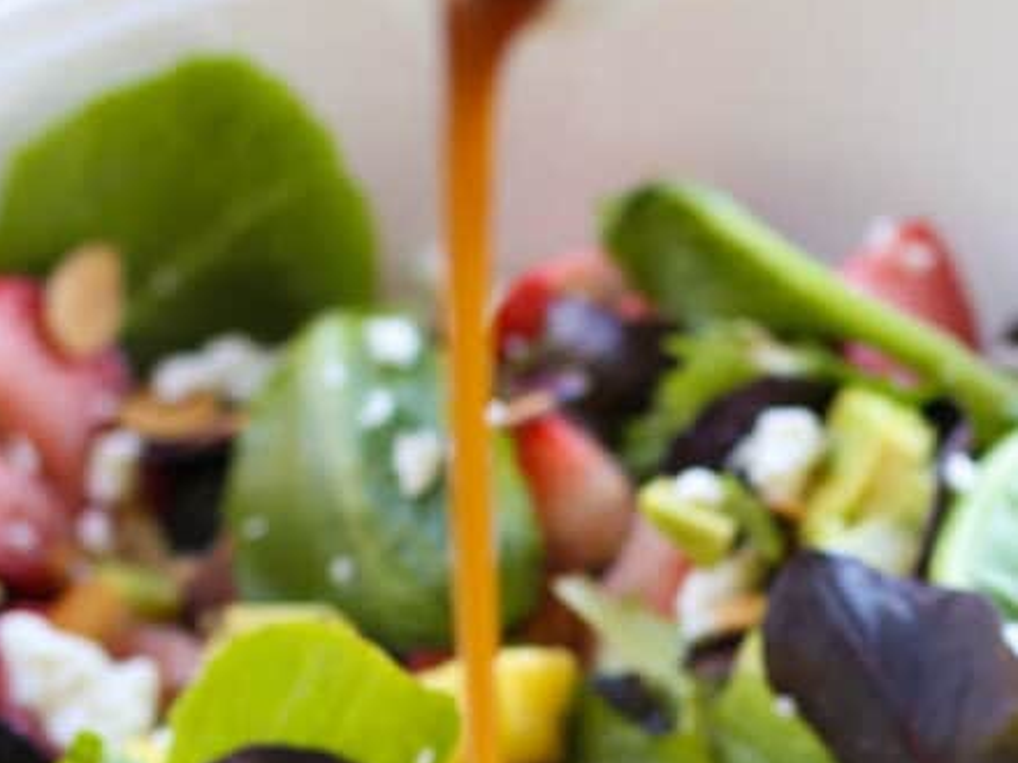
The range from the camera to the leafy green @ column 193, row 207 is 46.8 cm.
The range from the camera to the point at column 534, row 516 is 44.0 cm.
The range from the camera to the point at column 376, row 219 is 48.4 cm.
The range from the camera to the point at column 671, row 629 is 42.6 cm.
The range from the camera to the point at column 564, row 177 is 48.2 cm.
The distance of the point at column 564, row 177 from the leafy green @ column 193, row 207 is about 4.4 cm.
